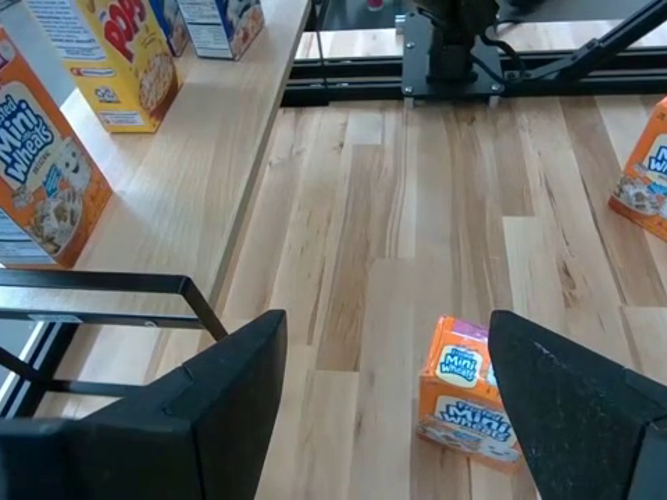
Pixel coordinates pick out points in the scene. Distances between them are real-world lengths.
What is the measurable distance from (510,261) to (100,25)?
379 mm

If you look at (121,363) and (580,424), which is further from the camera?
(121,363)

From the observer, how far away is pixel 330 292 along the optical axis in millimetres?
428

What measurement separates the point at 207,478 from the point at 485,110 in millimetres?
579

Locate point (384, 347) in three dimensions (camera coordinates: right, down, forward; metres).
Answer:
(0.044, 0.085, 0.386)

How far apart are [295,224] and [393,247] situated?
0.111 m

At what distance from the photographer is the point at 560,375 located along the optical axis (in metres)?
0.074

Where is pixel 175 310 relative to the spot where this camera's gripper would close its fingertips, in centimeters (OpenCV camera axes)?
(-10.4, 1.4, 15.0)

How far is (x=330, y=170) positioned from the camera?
1.737 feet

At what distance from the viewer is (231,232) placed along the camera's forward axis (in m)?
0.293

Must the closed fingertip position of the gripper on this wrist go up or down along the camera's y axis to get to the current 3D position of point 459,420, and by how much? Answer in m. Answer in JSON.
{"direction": "down", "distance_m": 0.085}

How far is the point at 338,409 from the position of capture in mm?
360

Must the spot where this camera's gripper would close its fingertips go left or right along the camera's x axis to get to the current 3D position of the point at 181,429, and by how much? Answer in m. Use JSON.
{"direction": "left", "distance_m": 0.034}

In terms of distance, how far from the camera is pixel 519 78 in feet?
1.820

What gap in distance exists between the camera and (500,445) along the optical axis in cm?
27.8

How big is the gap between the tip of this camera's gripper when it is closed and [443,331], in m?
0.159

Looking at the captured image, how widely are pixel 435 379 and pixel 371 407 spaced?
128 millimetres

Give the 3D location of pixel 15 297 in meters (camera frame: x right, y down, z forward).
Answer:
(-0.191, 0.029, 0.277)

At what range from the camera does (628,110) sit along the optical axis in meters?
0.527

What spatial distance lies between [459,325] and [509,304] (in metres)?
0.162

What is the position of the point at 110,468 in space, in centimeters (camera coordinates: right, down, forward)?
(-2.1, 2.0, 4.2)

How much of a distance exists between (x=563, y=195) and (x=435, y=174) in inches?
5.36

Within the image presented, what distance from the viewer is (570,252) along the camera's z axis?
41.9 cm

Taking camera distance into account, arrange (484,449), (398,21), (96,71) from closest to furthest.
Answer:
(484,449) < (96,71) < (398,21)

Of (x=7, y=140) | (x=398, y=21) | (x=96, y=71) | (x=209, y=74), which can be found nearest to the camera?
(x=7, y=140)

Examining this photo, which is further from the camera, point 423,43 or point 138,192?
point 423,43

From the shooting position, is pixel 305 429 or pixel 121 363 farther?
pixel 121 363
